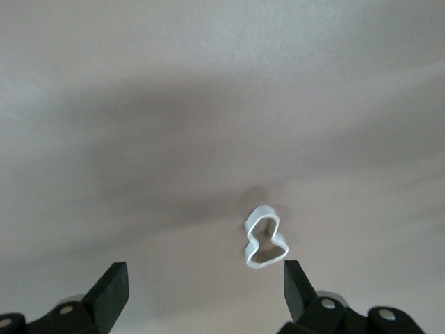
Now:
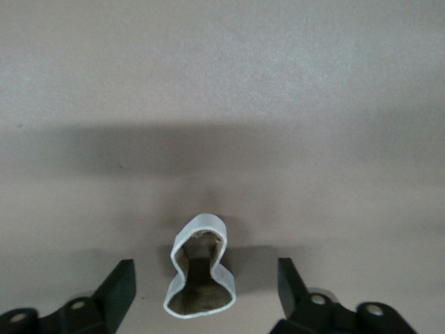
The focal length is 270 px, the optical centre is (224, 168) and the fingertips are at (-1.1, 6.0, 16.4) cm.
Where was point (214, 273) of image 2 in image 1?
[273, 239]
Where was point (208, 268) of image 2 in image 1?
[268, 237]
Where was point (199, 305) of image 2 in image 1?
[267, 257]
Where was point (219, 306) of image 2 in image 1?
[280, 256]
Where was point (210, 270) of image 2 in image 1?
[272, 238]
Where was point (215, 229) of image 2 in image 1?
[271, 216]
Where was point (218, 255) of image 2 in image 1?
[276, 229]
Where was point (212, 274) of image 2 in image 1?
[272, 240]
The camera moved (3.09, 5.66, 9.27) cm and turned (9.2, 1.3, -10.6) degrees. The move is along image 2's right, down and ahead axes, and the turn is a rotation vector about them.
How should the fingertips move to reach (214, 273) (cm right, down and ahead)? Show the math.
In image 1: (273, 239)
Lens distortion: small
Corrected for the turn = (273, 239) rotated by (-9.2, -1.3, 10.6) degrees = (251, 295)
Shift in x = 251 − 214 = 37 px
Pixels from centre = 251 − 224 = 27 px
Depth = (focal length × move right − pixels from centre × move ahead) ÷ shift = (270 × 3.09 − 27 × 9.27) ÷ 37 = (834.3 − 250.29) ÷ 37 = 584.01 ÷ 37 = 15.8 cm
Right of the camera = (x − centre x) × depth ÷ focal length = (214 − 224) × 15.8 ÷ 270 = -0.6 cm
Down from the camera = (y − centre y) × depth ÷ focal length = (273 − 168) × 15.8 ÷ 270 = 6.1 cm
Offset = (right, down, depth) − fingertips = (-0.6, 6.1, 15.8) − (-1.1, 6.0, 16.4) = (0.5, 0.1, -0.6) cm
Between the fingers? yes
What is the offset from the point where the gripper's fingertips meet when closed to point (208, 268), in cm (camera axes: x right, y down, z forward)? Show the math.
In image 1: (268, 237)
Lens distortion: small
Corrected for the turn = (268, 237) rotated by (-9.2, -1.3, 10.6) degrees = (246, 292)
Shift in x = 246 − 208 = 38 px
Pixels from centre = 246 − 224 = 22 px
Depth = (focal length × move right − pixels from centre × move ahead) ÷ shift = (270 × 3.09 − 22 × 9.27) ÷ 38 = (834.3 − 203.94) ÷ 38 = 630.36 ÷ 38 = 16.6 cm
Right of the camera = (x − centre x) × depth ÷ focal length = (208 − 224) × 16.6 ÷ 270 = -1.0 cm
Down from the camera = (y − centre y) × depth ÷ focal length = (268 − 168) × 16.6 ÷ 270 = 6.1 cm
Offset = (right, down, depth) − fingertips = (-1.0, 6.1, 16.6) − (-1.1, 6.0, 16.4) = (0.1, 0.1, 0.2) cm
Between the fingers? yes
